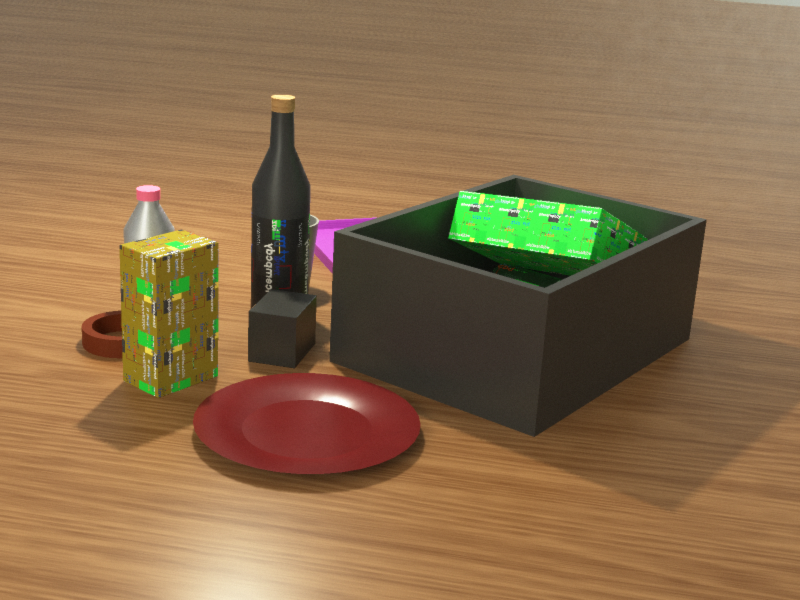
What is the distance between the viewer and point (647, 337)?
1.548 m

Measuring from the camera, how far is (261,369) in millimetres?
1497

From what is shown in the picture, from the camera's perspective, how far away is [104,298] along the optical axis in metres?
1.693

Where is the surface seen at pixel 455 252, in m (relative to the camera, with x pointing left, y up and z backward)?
(-0.076, 0.065, -1.676)

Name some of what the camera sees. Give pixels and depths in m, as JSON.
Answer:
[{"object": "plate", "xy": [306, 423], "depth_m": 1.356}, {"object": "box", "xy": [282, 328], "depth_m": 1.489}]

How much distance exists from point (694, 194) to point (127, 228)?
1.233 metres

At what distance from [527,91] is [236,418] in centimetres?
213.3

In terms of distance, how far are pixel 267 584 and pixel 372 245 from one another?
0.491m

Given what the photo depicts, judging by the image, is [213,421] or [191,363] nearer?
[213,421]

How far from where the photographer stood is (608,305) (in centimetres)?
143.1

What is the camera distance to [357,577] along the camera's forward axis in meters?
1.086

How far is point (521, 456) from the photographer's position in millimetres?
1319

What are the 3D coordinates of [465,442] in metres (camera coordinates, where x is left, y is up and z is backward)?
(-0.072, -0.156, -1.343)

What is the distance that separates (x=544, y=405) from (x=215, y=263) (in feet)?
1.345

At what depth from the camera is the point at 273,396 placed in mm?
1409

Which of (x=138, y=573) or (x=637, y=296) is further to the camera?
(x=637, y=296)

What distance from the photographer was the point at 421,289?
1410 mm
